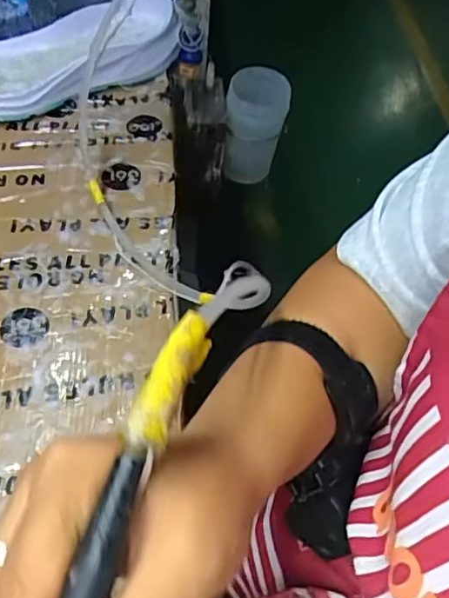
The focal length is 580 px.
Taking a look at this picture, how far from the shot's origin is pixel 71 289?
436 mm

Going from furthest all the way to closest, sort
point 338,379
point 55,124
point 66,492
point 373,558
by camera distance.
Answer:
point 55,124, point 338,379, point 373,558, point 66,492

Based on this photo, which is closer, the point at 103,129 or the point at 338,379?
the point at 338,379

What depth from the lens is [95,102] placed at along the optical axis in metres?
0.56

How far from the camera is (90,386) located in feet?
1.27

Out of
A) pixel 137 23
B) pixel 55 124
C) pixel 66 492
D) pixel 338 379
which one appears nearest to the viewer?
pixel 66 492

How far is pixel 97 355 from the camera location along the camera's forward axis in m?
0.40

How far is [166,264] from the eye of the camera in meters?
0.46

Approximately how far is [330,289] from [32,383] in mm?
207

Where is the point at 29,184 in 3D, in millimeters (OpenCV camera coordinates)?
(-169, -99, 497)

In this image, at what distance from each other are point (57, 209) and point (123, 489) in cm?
36.0

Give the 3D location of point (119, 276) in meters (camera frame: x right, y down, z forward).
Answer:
(-0.081, -0.017, 0.445)

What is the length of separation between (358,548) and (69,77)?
46.4 cm

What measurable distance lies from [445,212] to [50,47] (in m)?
0.47

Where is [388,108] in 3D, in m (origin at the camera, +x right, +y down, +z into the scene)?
(0.623, -0.731, 2.258)

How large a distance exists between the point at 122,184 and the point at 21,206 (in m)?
0.09

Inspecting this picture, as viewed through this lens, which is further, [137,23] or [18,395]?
[137,23]

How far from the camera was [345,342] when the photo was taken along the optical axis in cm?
29.6

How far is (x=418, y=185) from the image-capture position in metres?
0.28

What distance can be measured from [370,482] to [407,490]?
6.1 centimetres

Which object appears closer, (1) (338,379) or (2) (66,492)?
(2) (66,492)

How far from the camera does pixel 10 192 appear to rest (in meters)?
0.49

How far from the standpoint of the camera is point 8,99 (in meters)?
0.52
